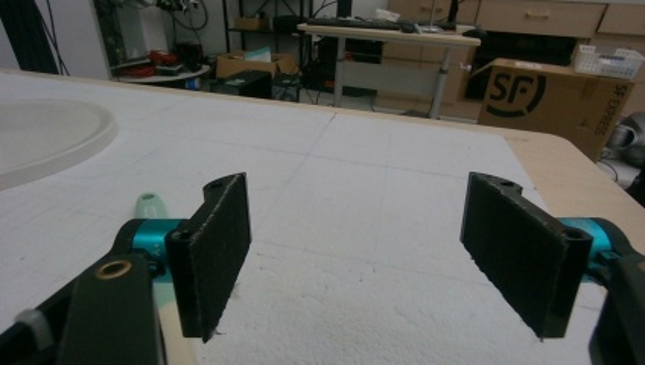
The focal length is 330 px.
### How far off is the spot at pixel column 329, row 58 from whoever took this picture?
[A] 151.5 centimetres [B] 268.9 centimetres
B

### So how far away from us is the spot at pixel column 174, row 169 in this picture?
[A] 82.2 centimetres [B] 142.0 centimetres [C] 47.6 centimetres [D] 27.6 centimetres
D

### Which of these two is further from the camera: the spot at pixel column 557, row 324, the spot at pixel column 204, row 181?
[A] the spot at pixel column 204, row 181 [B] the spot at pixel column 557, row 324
A

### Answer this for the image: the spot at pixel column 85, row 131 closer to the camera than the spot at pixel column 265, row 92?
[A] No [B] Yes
B

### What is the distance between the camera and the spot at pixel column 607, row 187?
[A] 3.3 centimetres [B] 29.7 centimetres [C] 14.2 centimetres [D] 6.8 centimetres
B

